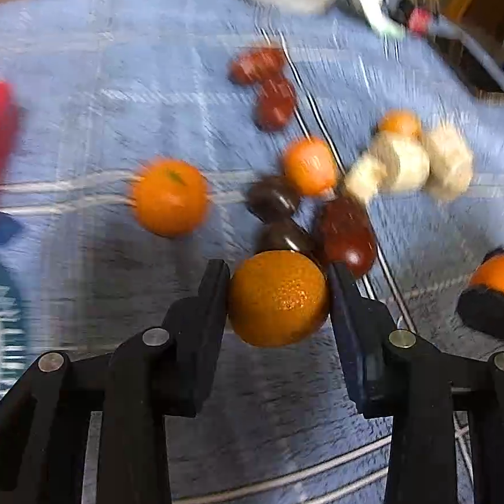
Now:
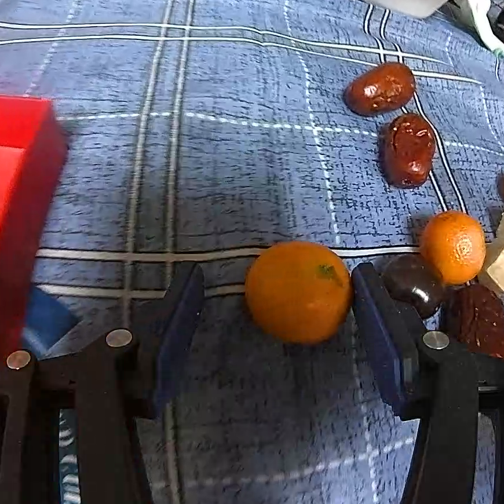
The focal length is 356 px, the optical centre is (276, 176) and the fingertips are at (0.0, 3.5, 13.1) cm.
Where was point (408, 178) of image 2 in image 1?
[273, 122]
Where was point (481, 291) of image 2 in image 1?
[339, 198]
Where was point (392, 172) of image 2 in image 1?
[261, 120]
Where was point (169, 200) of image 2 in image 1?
[89, 149]
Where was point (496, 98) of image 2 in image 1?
[378, 66]
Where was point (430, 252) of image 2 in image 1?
[290, 172]
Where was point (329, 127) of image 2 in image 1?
[212, 94]
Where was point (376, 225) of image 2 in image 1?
[248, 159]
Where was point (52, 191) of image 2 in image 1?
[6, 149]
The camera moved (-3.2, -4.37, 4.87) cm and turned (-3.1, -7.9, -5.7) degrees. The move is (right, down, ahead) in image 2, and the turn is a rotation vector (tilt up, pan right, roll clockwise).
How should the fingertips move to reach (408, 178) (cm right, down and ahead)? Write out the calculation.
Match in image 1: (273, 122)
Lens distortion: too large to triangulate
Depth by eye ≈ 16.3 cm
Right of the camera ≈ 6.4 cm
Down from the camera ≈ 0.1 cm
From the fingertips = (right, down, depth) - fingertips = (6.4, 0.1, 16.3) - (0.0, 3.5, 13.1) = (6.4, -3.4, 3.2) cm
Between the fingers? no
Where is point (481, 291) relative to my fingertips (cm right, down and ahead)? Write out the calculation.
Match in image 1: (339, 198)
Lens distortion: too large to triangulate
Depth by eye ≈ 13.1 cm
Right of the camera ≈ 9.0 cm
Down from the camera ≈ 5.0 cm
From the fingertips = (right, down, depth) - fingertips = (9.0, 5.0, 13.1) - (0.0, 3.5, 13.1) = (9.0, 1.5, 0.0) cm
Between the fingers? no
